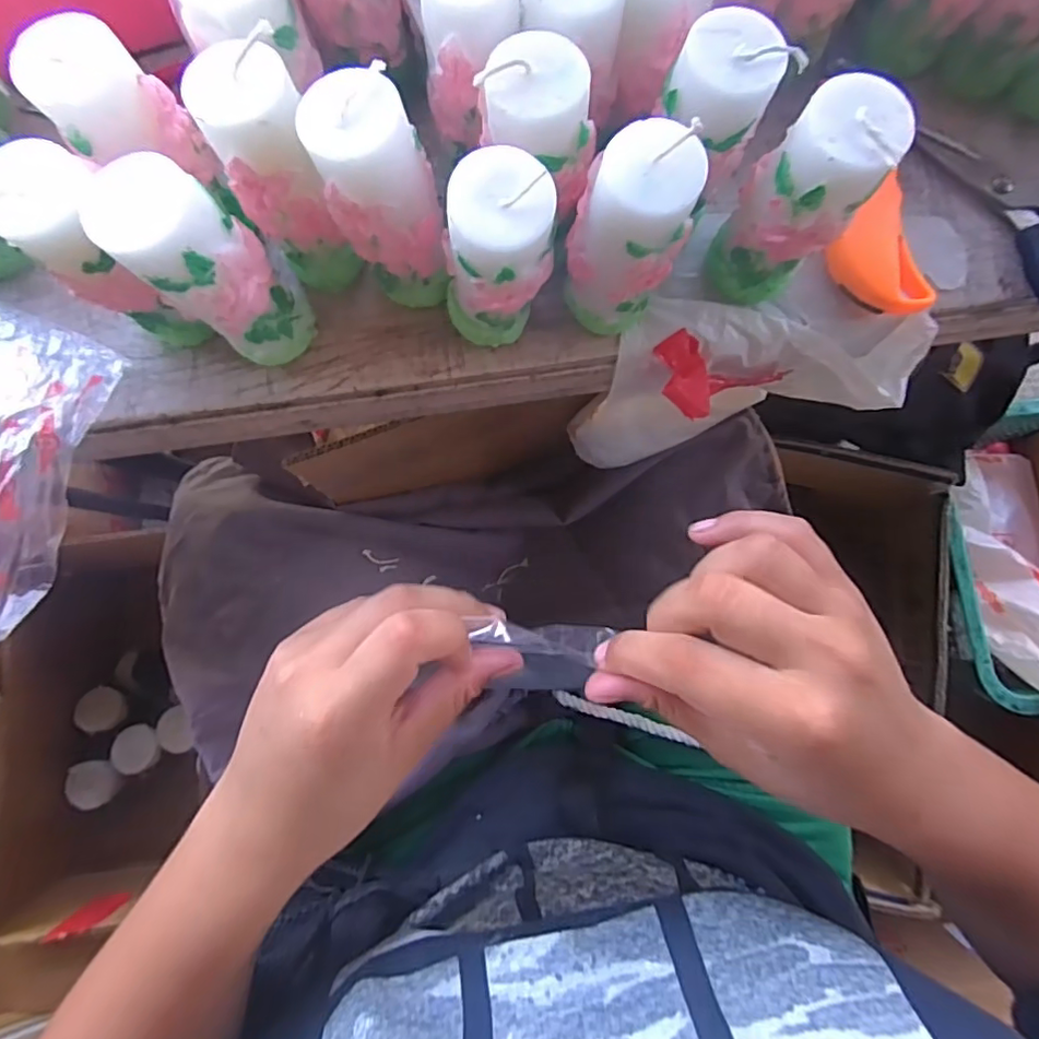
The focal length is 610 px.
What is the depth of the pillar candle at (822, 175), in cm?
25.8
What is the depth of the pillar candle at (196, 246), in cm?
25.5
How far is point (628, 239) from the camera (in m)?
0.23
